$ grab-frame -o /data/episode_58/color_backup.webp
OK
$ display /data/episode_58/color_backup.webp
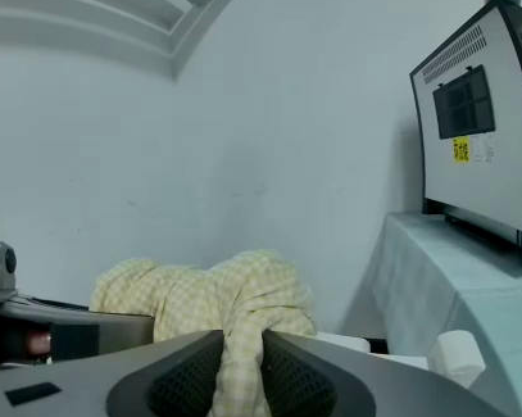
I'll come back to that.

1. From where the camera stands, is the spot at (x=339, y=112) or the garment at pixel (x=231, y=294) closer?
the garment at pixel (x=231, y=294)
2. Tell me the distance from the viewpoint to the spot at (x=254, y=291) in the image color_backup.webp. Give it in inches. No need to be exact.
about 4 inches
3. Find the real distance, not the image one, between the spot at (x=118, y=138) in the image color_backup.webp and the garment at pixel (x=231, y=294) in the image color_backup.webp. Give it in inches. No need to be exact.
about 34 inches
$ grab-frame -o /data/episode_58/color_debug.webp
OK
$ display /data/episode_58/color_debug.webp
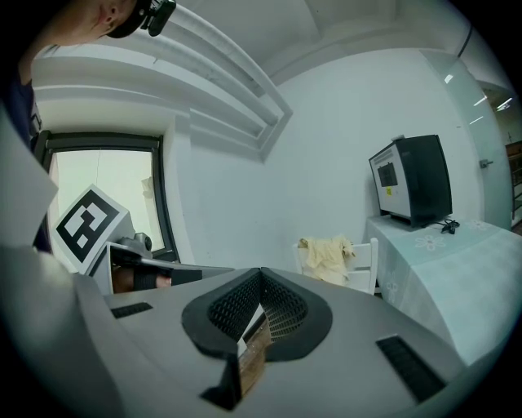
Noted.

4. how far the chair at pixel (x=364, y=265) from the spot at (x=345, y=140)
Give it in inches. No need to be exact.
about 42 inches
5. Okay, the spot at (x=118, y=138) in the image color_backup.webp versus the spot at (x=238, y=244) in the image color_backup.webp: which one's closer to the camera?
the spot at (x=118, y=138) in the image color_backup.webp
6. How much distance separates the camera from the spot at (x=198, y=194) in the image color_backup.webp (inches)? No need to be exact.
about 40 inches
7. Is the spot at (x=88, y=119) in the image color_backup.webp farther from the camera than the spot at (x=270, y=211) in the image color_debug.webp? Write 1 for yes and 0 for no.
0
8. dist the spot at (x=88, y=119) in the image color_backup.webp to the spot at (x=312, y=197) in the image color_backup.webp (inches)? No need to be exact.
about 37 inches
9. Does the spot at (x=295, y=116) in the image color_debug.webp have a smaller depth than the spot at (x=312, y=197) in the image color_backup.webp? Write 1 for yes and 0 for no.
0
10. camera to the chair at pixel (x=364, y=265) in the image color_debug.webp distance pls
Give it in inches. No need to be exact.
about 15 inches
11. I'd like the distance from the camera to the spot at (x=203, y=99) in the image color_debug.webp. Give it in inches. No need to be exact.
about 31 inches
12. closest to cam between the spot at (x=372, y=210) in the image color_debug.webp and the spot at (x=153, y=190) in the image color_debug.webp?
the spot at (x=153, y=190) in the image color_debug.webp
